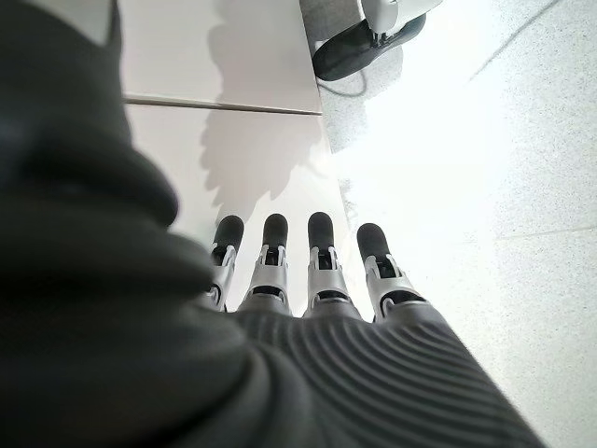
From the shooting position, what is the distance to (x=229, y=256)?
0.110m

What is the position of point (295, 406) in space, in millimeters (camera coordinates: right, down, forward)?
(4, 33, 51)

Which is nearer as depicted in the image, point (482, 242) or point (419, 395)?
point (419, 395)

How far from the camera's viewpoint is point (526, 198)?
457mm

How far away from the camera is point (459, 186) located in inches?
18.81

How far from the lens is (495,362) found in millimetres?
541

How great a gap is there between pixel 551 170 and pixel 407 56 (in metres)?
0.290

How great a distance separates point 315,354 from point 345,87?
0.500 metres

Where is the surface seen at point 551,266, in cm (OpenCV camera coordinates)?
(48.3, 7.0, 48.1)

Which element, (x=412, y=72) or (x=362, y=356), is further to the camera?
(x=412, y=72)

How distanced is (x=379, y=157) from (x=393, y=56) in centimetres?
15.6

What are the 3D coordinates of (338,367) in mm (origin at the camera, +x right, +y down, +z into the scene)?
(14, 30, 60)

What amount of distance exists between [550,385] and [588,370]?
71 millimetres

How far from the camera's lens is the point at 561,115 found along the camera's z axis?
408 mm

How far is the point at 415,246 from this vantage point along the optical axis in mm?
527

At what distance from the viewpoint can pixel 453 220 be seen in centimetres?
49.7

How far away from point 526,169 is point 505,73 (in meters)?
0.152

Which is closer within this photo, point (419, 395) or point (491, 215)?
point (419, 395)

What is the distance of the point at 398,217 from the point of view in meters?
0.518

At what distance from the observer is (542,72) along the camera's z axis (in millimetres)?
397

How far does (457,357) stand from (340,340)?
0.027 m
